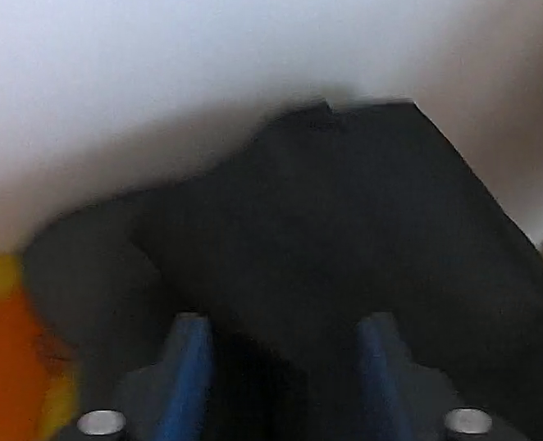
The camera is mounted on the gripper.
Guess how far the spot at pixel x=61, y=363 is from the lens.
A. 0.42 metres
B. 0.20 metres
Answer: B. 0.20 metres
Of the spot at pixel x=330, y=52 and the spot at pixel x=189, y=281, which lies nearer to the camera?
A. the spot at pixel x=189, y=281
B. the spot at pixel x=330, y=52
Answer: A. the spot at pixel x=189, y=281
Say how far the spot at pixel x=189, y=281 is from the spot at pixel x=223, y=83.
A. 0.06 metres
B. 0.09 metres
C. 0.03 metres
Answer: B. 0.09 metres
